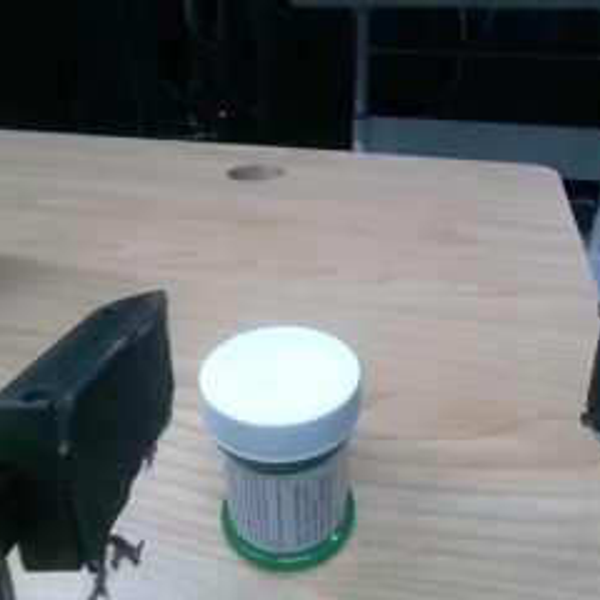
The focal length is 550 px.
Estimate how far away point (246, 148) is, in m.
0.535
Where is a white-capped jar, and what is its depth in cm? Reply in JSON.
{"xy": [281, 373], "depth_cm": 13.5}
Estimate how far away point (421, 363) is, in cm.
23.0
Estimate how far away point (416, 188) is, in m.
0.429
